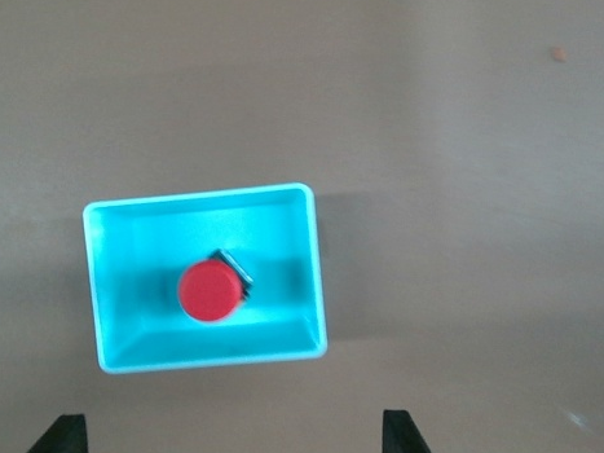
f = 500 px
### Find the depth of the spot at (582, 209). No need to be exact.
approximately 39 cm

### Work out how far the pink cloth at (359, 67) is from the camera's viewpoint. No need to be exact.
pink cloth not found

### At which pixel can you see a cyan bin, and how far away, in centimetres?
(110, 307), 32 cm

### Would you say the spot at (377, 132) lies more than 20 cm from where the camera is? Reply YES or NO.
YES

